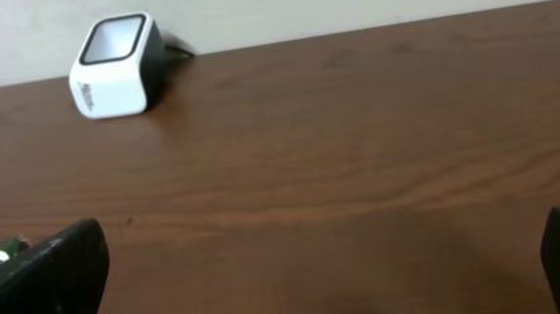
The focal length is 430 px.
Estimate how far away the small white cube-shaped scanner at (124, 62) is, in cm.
50.0
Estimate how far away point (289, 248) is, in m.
0.30
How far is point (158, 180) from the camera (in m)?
0.39
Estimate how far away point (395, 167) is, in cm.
35.3
